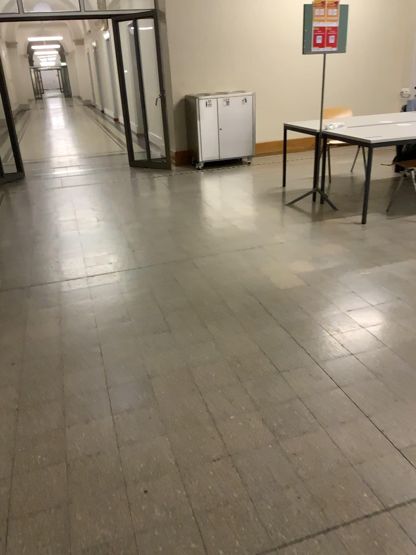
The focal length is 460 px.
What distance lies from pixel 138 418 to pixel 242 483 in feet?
1.82

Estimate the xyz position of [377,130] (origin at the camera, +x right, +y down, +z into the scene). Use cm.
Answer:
(155, -129, 422)

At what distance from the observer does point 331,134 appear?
425cm

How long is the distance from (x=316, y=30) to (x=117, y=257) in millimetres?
2760

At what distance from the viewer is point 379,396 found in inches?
79.4

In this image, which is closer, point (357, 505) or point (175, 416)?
point (357, 505)

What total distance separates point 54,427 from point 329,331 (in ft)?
4.82

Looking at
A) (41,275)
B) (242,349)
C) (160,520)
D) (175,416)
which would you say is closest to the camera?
(160,520)

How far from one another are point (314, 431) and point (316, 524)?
1.36 ft

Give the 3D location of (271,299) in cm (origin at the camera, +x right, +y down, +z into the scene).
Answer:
(40, 17, 290)

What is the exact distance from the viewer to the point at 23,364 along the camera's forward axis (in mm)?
2408

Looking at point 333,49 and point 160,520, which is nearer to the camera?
point 160,520

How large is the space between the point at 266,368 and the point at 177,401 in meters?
0.47

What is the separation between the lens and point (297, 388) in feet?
6.89

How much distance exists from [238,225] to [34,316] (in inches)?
82.1

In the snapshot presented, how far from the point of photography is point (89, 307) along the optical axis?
9.70 feet

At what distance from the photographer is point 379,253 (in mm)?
3490

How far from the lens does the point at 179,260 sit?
3.60m

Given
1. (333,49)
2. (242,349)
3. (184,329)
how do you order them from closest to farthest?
(242,349)
(184,329)
(333,49)

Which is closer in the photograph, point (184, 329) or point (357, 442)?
point (357, 442)

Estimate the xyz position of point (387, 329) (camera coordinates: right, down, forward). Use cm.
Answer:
(98, 32, 250)

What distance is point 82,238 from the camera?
4.24 metres

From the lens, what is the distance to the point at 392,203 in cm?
469
